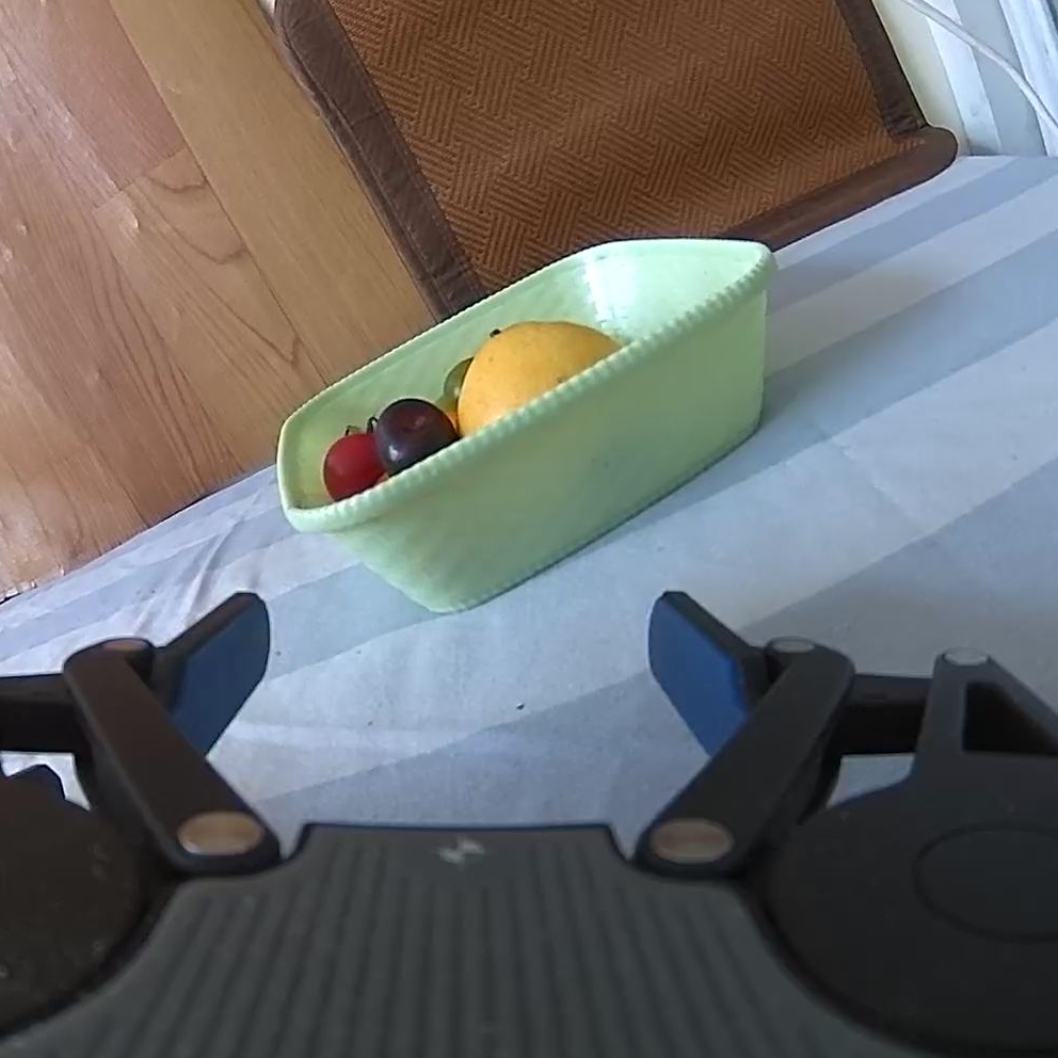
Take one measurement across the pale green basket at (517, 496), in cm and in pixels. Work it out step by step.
Real span: about 14.4 cm
Edge pixels: (334, 535), (766, 291)
Span in the image = sqrt((766 - 334)^2 + (535 - 291)^2) = 496 px
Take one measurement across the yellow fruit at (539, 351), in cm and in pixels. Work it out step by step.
Real span: about 4.4 cm
Edge pixels: (459, 398), (585, 326)
Span in the image = sqrt((585 - 459)^2 + (398 - 326)^2) = 145 px
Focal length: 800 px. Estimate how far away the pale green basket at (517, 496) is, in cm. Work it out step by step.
Distance = focal length * real span / span in the image = 800 * 14.4 / 496 = 23.2 cm
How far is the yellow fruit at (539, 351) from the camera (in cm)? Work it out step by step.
Distance = focal length * real span / span in the image = 800 * 4.4 / 145 = 24.3 cm
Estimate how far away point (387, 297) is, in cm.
53.1
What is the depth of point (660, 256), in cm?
31.3
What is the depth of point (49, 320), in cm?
53.2
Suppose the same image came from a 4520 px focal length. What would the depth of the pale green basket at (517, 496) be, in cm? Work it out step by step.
Distance = focal length * real span / span in the image = 4520 * 14.4 / 496 = 131.2 cm
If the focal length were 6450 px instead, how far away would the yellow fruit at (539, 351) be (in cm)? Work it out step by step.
Distance = focal length * real span / span in the image = 6450 * 4.4 / 145 = 195.7 cm
